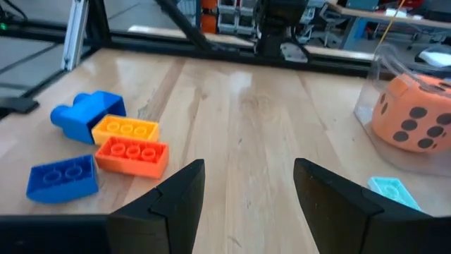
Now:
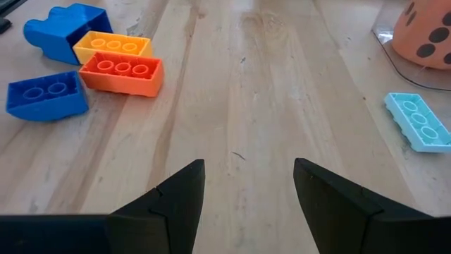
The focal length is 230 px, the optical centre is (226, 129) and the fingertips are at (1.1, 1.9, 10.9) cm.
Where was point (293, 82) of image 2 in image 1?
[285, 164]
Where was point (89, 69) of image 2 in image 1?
[104, 153]
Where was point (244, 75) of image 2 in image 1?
[241, 157]
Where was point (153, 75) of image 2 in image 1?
[160, 159]
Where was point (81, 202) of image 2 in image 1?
out of view
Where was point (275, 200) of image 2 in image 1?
out of view
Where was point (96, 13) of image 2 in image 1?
[114, 99]
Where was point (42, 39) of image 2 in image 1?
[66, 122]
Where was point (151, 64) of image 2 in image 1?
[158, 149]
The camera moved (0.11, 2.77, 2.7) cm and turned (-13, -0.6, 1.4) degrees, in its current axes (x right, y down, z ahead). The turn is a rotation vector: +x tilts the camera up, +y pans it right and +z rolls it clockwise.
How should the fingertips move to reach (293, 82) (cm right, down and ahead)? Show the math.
Match in image 1: (285, 164)
Lens distortion: small
With the camera's turn undone = (285, 164) rotated by (13, 0.6, -1.4) degrees = (287, 110)
Shift in y = 110 - 82 = 28 px
Pixels from centre = 110 - 129 = -19 px
Depth = (focal length * move down - pixels from centre * move ahead) / shift = (230 * 2.77 - (-19) * 2.7) / 28 = (637.1 - (-51.3)) / 28 = 688.4 / 28 = 24.6 cm
Right of the camera = (x - centre x) * depth / focal length = (293 - 226) * 24.6 / 230 = 7.2 cm
Down from the camera = (y - centre y) * depth / focal length = (82 - 129) * 24.6 / 230 = -5.0 cm
From the fingertips = (right, down, depth) - fingertips = (7.2, -5.0, 24.6) - (1.1, 1.9, 10.9) = (6.1, -6.9, 13.7) cm
Would the fingertips close on that exact spot? no
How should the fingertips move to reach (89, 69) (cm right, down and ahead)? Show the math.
Match in image 1: (104, 153)
Lens distortion: small
With the camera's turn undone = (104, 153) rotated by (13, 0.6, -1.4) degrees = (107, 104)
Shift in y = 104 - 69 = 35 px
Pixels from centre = 104 - 129 = -25 px
Depth = (focal length * move down - pixels from centre * move ahead) / shift = (230 * 2.77 - (-25) * 2.7) / 35 = (637.1 - (-67.5)) / 35 = 704.6 / 35 = 20.1 cm
Right of the camera = (x - centre x) * depth / focal length = (89 - 226) * 20.1 / 230 = -12.0 cm
Down from the camera = (y - centre y) * depth / focal length = (69 - 129) * 20.1 / 230 = -5.2 cm
From the fingertips = (right, down, depth) - fingertips = (-12.0, -5.2, 20.1) - (1.1, 1.9, 10.9) = (-13.1, -7.1, 9.2) cm
Would the fingertips close on that exact spot? no
